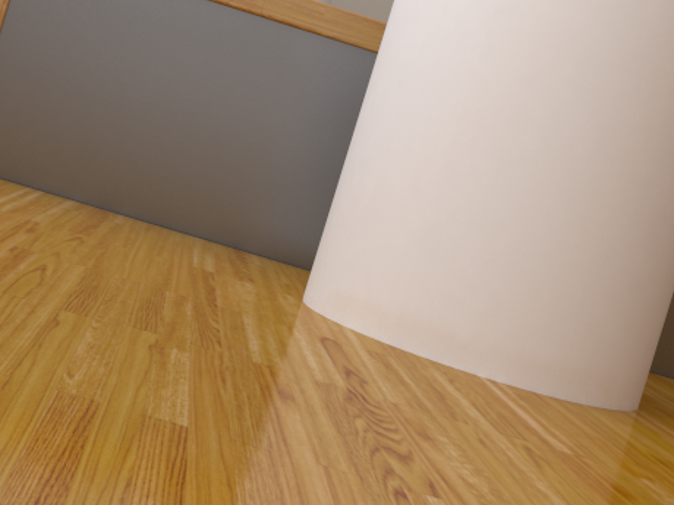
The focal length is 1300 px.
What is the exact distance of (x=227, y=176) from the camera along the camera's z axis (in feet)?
6.69

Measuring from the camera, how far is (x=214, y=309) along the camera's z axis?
50.9 inches

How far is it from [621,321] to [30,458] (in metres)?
0.96

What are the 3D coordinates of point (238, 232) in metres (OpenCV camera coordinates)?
(-0.16, -0.03, 2.05)

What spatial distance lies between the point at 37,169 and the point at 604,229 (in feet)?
3.15

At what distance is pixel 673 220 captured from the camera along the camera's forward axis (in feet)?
4.84

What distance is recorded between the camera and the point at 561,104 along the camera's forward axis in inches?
55.0

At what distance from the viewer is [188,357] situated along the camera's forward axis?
0.99 meters

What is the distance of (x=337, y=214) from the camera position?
156cm

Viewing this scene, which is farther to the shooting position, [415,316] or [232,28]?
[232,28]

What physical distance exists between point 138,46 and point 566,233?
0.87 meters

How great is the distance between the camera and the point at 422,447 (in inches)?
36.6

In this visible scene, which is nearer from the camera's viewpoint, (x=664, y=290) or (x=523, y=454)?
(x=523, y=454)

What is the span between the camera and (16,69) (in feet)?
6.51

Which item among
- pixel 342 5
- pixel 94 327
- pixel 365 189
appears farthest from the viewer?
pixel 342 5

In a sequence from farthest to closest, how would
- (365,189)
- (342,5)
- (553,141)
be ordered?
(342,5) → (365,189) → (553,141)

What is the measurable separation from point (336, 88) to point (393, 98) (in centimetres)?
56

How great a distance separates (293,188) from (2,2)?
0.54 meters

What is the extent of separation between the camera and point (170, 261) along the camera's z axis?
159 centimetres

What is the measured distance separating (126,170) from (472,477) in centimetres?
125

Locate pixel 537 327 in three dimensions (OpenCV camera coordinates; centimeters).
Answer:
(22, 8, 142)

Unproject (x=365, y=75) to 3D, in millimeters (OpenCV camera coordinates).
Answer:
(45, -281, 2044)

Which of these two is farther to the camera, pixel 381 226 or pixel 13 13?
pixel 13 13
